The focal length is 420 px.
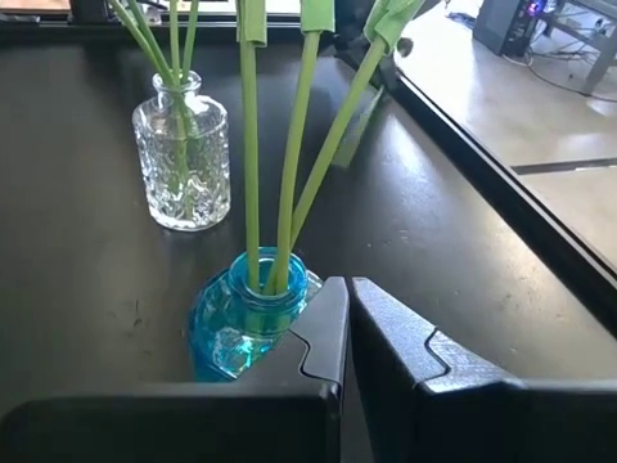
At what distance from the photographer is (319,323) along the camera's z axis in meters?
0.08

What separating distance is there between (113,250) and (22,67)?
0.34 meters

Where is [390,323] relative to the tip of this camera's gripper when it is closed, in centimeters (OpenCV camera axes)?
(0.2, -0.1, -3.2)

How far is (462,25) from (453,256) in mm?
3725

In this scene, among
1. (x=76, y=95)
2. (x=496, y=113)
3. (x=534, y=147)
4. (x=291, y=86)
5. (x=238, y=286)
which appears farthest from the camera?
(x=496, y=113)

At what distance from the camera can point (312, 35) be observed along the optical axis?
13.5 cm

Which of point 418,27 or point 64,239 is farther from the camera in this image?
point 418,27

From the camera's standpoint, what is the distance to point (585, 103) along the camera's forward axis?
8.428 ft

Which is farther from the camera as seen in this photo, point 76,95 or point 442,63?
point 442,63

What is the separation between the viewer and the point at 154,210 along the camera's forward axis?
1.043 ft

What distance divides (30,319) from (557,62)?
357.1 cm

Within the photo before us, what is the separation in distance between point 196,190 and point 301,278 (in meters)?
0.17

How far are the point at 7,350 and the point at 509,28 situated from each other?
3.39 meters

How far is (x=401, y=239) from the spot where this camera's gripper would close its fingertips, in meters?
0.23

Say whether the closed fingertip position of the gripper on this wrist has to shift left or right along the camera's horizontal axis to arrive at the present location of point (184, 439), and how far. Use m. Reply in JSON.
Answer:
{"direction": "left", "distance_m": 0.023}

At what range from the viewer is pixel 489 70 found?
279.6 centimetres

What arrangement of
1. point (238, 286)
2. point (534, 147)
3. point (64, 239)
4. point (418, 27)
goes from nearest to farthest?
point (238, 286) < point (64, 239) < point (534, 147) < point (418, 27)

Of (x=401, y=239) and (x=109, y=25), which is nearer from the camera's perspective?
(x=401, y=239)

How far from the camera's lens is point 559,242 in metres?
0.34

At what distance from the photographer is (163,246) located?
30.5cm

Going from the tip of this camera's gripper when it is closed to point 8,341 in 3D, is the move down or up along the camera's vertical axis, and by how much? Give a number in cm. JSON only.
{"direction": "down", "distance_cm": 4.5}

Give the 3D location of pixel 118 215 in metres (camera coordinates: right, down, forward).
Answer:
(-0.145, -0.012, 0.323)

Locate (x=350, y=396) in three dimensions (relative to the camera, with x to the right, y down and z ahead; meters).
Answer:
(0.024, 0.093, 0.236)

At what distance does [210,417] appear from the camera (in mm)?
34

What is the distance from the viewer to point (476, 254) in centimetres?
33.2

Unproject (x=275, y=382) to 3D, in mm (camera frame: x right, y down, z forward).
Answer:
(-4, 21, 58)

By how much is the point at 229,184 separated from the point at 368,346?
10.34 inches
